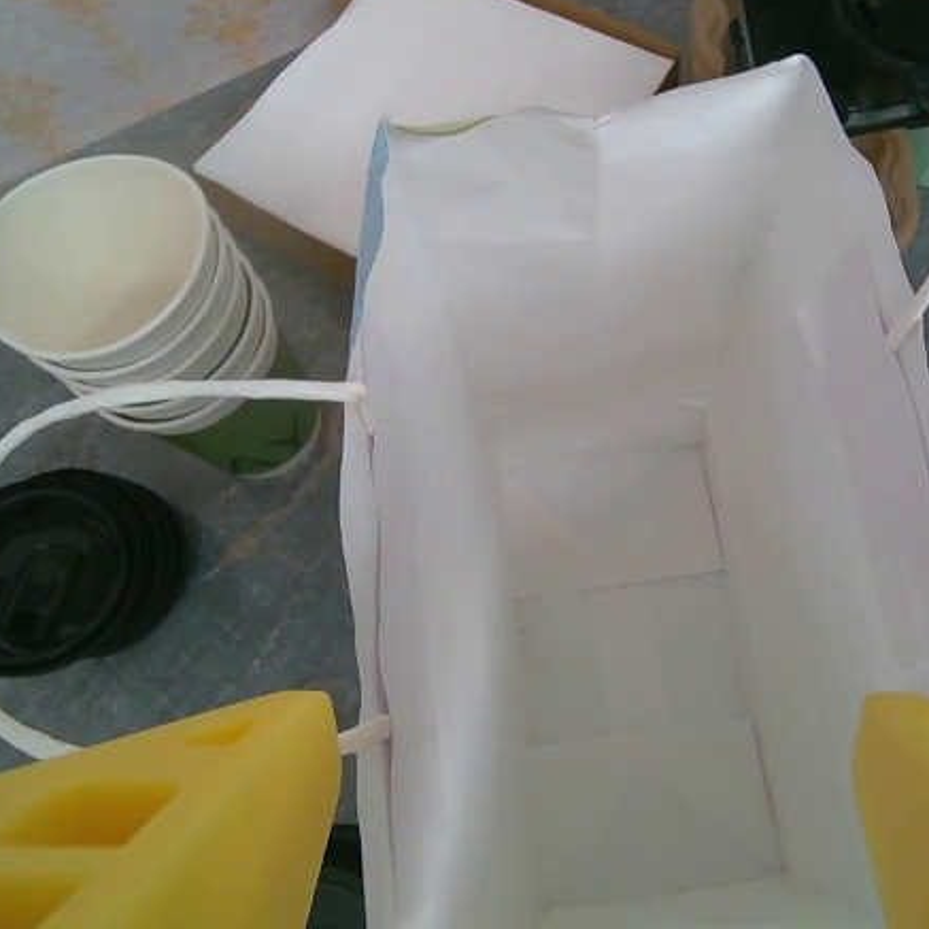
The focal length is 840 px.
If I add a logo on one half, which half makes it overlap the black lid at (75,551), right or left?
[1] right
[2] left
2

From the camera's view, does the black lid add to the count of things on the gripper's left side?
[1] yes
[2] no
1

